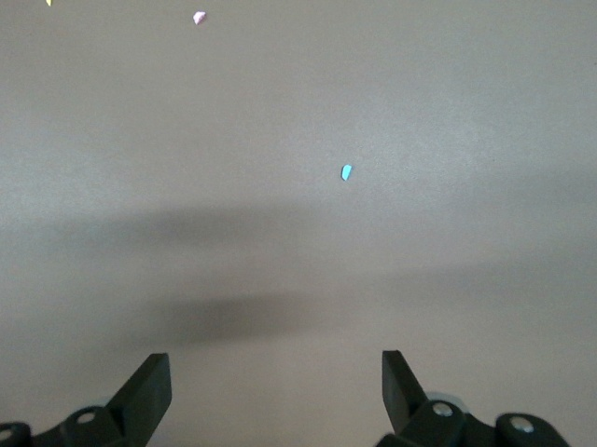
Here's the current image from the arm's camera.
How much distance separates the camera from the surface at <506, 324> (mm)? 314 millimeters
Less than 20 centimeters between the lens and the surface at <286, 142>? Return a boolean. False
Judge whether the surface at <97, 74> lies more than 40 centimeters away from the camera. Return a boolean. False
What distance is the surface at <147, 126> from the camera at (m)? 0.292 meters
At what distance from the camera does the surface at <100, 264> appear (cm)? 30.3 centimeters
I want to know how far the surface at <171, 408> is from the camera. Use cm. 31.6 centimeters
